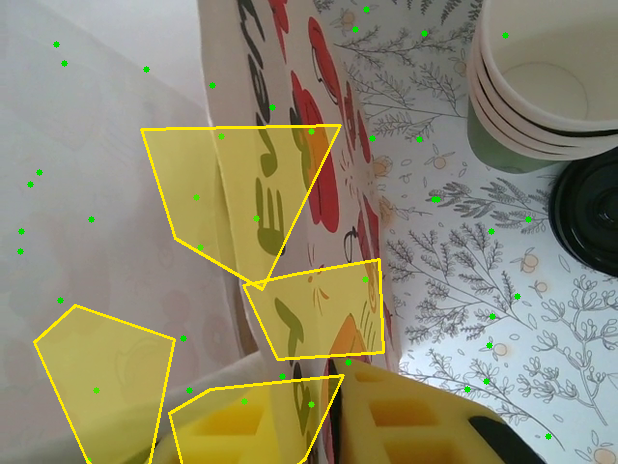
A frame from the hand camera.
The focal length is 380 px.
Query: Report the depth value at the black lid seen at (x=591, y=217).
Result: Around 0.250 meters.
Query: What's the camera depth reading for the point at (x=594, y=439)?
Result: Around 0.261 meters.
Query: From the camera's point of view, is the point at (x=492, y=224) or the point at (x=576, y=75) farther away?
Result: The point at (x=492, y=224).
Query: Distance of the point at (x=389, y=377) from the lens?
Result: Around 0.078 meters.
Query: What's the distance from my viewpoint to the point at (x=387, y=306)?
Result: Around 0.276 meters.
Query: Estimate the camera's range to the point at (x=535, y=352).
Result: Around 0.273 meters.
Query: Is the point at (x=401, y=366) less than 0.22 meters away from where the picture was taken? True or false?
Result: False.
